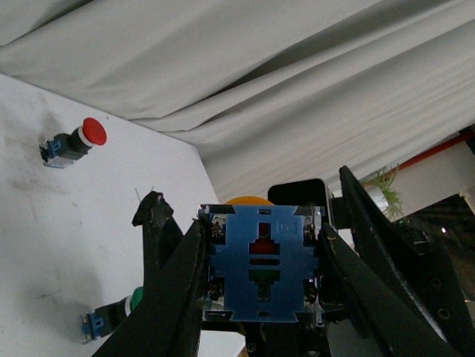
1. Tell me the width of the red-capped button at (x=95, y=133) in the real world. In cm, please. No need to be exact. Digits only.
3
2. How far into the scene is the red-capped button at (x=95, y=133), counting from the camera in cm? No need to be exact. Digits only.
43
